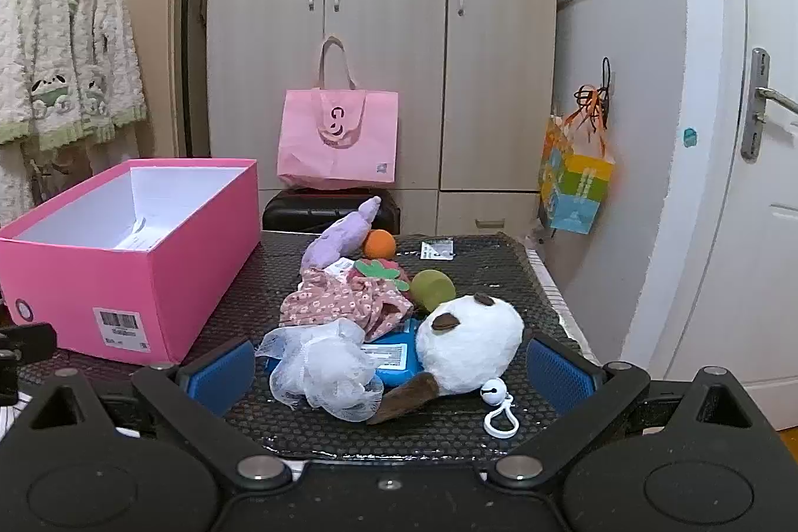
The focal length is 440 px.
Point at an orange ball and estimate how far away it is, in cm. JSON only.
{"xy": [380, 245], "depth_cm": 51.2}
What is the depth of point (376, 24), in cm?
113.4
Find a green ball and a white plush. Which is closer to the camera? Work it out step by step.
Green ball: at (432, 287), depth ≈ 41.1 cm
White plush: at (465, 356), depth ≈ 30.2 cm
Depths: 30.2 < 41.1
Answer: white plush
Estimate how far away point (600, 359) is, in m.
0.924
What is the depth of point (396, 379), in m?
0.322
